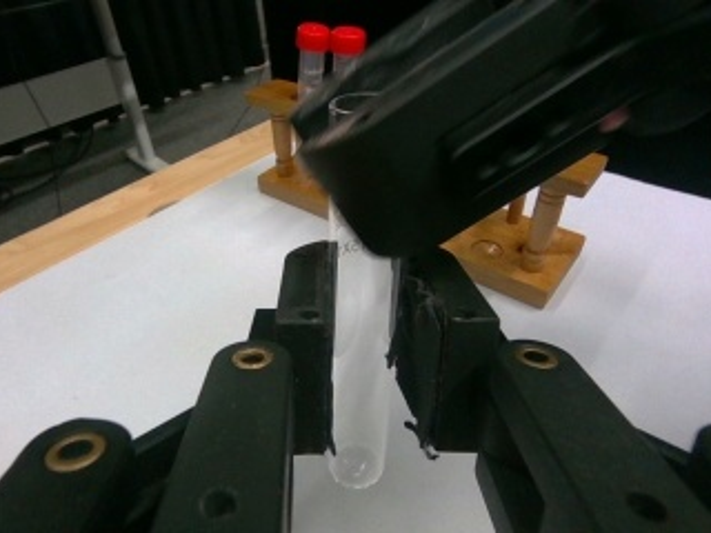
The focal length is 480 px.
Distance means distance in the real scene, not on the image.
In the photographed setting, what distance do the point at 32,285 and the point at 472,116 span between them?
345 mm

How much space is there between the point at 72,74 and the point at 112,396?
157.4 centimetres

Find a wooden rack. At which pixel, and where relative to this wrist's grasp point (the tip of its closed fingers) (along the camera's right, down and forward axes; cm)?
(516, 238), offset (10.3, -2.5, 21.2)

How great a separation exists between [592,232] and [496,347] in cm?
31.9

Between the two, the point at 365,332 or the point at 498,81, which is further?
the point at 365,332

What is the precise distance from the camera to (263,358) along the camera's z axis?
0.072m

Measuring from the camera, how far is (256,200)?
39.2cm

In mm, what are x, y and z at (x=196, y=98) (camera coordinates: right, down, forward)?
(-765, -807, 2258)

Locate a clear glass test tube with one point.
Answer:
(361, 334)

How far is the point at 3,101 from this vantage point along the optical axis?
1.326 meters

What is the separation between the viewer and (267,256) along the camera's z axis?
0.337m

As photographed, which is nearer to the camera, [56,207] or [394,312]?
[394,312]

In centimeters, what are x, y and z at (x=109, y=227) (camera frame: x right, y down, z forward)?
(-21.3, -3.4, 40.1)

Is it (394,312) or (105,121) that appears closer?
(394,312)

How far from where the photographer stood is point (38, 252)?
37.5 centimetres

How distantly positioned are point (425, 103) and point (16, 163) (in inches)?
86.43

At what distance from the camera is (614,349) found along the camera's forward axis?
273mm

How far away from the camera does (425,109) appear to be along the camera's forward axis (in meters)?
0.064

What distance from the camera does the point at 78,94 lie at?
1490 millimetres
